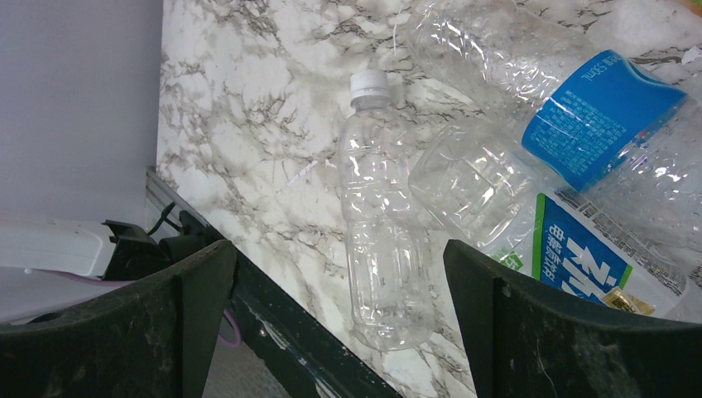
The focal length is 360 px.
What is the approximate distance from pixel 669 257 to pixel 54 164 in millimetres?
846

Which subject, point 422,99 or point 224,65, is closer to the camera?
point 422,99

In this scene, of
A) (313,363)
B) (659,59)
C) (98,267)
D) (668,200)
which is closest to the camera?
(668,200)

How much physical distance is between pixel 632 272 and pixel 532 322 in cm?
11.7

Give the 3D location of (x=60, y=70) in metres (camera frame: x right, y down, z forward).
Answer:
(-0.494, -0.221, 0.597)

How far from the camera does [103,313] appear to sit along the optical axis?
2.93 inches

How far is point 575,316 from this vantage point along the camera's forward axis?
69 millimetres

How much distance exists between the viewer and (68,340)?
0.200ft

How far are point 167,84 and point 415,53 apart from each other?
53.2 centimetres

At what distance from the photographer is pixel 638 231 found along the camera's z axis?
0.17 metres

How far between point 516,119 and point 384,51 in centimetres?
13.2

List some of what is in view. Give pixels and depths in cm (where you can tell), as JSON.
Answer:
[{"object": "clear unlabelled bottle", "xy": [381, 224]}, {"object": "blue-labelled bottle", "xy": [596, 108], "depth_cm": 15.8}]

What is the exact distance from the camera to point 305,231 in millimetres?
410

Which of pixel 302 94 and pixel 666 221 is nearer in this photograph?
pixel 666 221

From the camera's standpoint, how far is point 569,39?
0.21 meters

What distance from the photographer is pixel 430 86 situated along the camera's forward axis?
284 mm

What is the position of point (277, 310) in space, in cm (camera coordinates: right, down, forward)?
(-9.8, 14.1, 46.4)

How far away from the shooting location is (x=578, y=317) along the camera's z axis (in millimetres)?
68
